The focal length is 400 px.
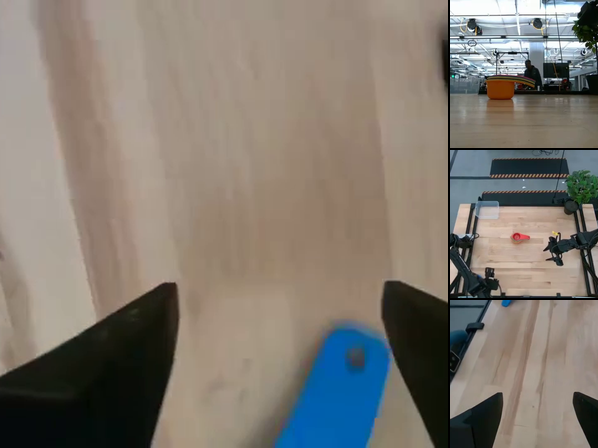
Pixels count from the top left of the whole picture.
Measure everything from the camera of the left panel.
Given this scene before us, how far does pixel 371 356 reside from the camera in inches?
7.22

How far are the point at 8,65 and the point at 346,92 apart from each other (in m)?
0.156

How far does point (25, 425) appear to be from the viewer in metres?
0.044

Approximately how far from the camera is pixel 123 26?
7.16 inches

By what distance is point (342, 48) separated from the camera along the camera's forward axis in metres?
0.167

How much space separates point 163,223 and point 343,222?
0.084 metres

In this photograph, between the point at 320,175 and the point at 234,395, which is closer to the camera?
the point at 320,175

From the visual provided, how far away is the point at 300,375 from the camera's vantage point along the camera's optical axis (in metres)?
0.194

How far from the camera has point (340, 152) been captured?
0.572 ft

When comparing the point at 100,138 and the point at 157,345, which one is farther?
the point at 100,138

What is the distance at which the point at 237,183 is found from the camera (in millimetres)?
184

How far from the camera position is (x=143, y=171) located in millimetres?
191

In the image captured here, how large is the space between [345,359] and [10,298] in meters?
0.172

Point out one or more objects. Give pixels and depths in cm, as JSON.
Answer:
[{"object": "light blue cup handle", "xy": [340, 381], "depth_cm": 18.5}]

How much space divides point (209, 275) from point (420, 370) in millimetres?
120

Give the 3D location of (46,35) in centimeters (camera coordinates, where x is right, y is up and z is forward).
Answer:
(-8.1, 8.6, 18.8)

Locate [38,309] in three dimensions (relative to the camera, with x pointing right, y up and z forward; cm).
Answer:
(-9.6, -4.4, 21.3)

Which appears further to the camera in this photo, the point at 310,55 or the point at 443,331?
the point at 310,55
